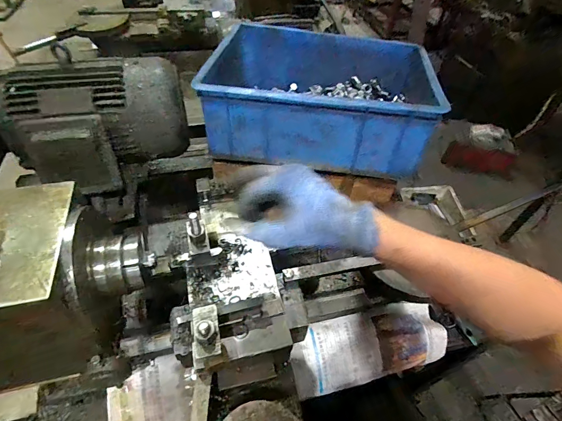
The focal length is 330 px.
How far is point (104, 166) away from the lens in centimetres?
57.8

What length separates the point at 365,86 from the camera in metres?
0.734

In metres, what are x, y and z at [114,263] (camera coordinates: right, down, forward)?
(-0.190, 0.061, 0.383)

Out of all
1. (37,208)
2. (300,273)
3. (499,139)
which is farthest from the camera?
(499,139)

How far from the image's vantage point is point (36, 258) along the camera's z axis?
0.333 metres

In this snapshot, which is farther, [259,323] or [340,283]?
[340,283]

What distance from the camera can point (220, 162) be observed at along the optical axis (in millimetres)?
632

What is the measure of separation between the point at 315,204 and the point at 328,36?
22.78 inches

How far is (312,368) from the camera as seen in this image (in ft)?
1.733

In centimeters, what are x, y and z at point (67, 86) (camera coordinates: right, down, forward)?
(-35.9, -20.9, 56.4)

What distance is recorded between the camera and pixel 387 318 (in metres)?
0.560

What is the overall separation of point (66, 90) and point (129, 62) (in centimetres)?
12.1

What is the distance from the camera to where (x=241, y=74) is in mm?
773

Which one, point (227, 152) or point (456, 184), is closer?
point (227, 152)

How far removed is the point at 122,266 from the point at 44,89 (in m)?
0.381

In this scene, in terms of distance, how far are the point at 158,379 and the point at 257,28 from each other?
0.702m

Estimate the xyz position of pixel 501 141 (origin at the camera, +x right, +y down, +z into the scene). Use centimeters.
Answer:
(129.0, -40.3, 193.6)

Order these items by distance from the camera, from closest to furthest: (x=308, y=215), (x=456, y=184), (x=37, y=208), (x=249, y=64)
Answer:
(x=308, y=215), (x=37, y=208), (x=249, y=64), (x=456, y=184)

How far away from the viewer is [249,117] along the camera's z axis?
0.557m

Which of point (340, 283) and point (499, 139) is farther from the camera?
point (499, 139)

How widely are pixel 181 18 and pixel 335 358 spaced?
1.045 metres

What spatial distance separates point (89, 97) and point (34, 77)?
9.6 cm

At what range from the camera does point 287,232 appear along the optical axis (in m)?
0.291
